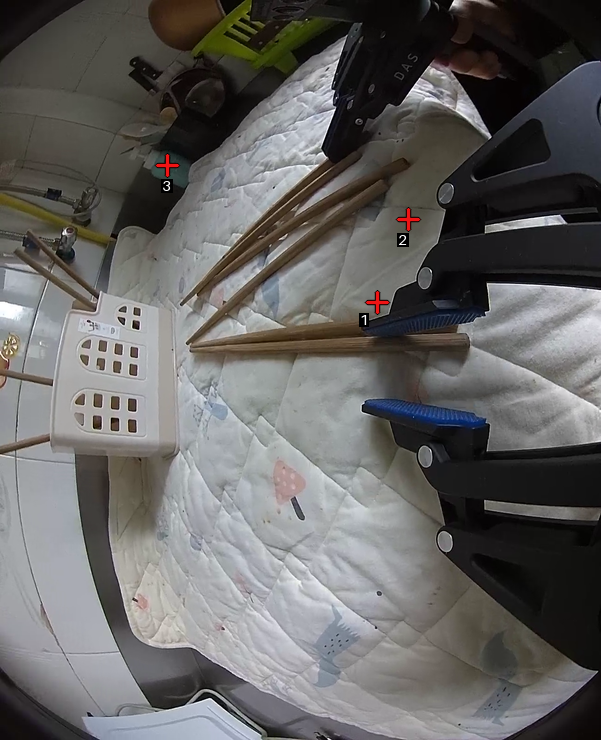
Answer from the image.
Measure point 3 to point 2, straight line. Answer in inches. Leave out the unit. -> 23.0
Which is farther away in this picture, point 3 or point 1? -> point 3
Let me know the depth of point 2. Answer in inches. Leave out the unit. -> 5.0
